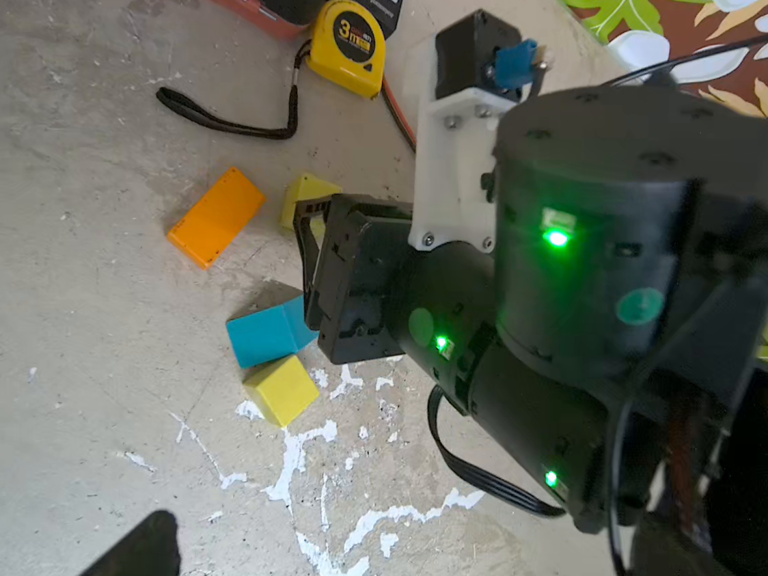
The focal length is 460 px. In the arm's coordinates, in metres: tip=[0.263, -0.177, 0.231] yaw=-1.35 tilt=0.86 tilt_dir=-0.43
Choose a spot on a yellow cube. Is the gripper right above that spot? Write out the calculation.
Yellow cube: pixel (281, 389)
Spot straight below the gripper: (180, 432)
Error right in the picture: about 0.048 m
Error up in the picture: about 0.022 m
Picture right, in the arm's axes = (cos(yaw), sin(yaw)) = (cos(-1.35), sin(-1.35)) = (0.219, -0.976)
Picture up, in the arm's axes = (-sin(yaw), cos(yaw)) = (0.976, 0.219)
Move = error right * picture right + error up * picture up = 0.048 * (0.219, -0.976) + 0.022 * (0.976, 0.219) = (0.032, -0.042) m
New position = tip + move = (0.263, -0.177) + (0.032, -0.042) = (0.295, -0.219) m
Distance to move = sqrt(0.032^2 + (-0.042)^2) = 0.053 m
Lined up (within 0.02 m)? 0.053 >= 0.02, so no
